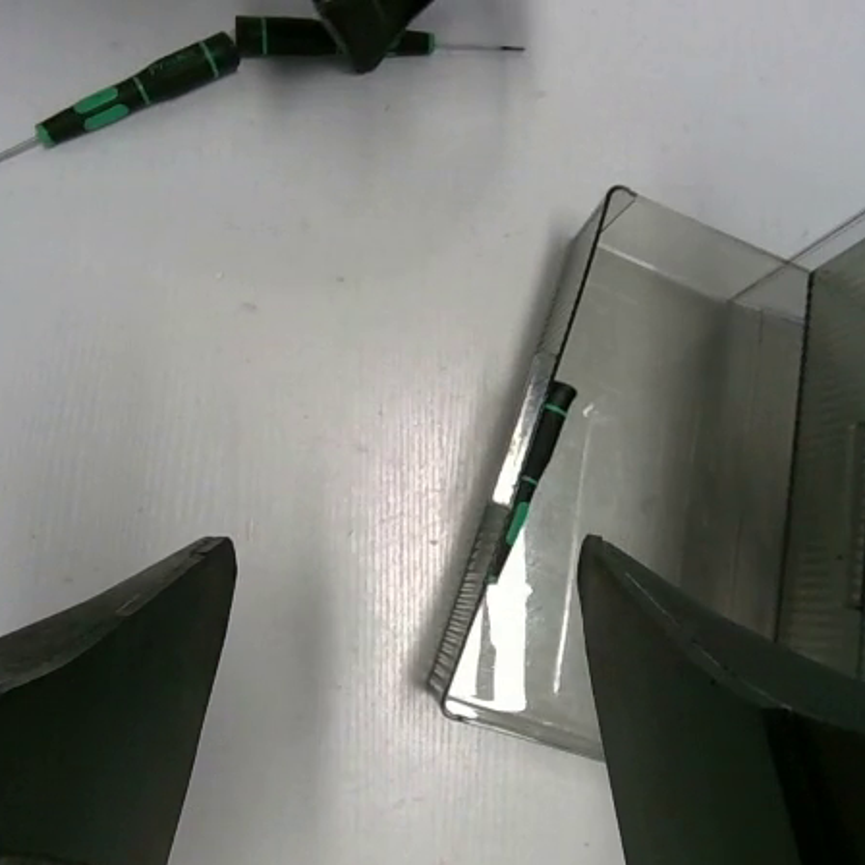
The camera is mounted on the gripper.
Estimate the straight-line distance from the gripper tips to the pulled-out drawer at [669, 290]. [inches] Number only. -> 12
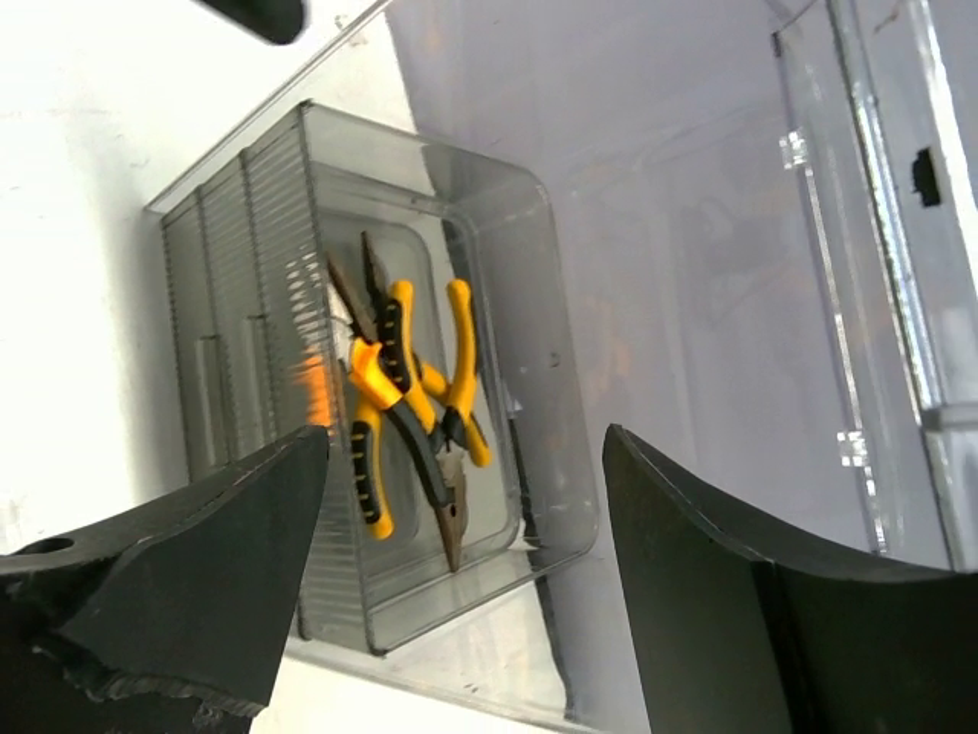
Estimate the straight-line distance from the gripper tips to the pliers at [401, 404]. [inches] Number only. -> 6
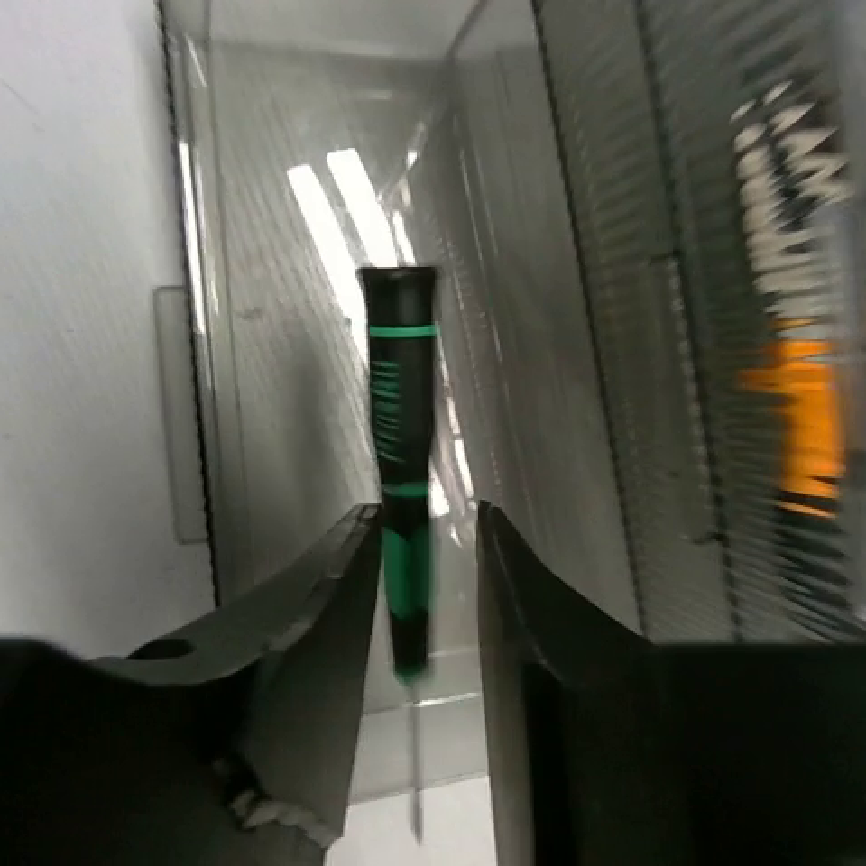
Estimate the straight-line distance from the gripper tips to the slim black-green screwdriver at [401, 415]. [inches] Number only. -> 1
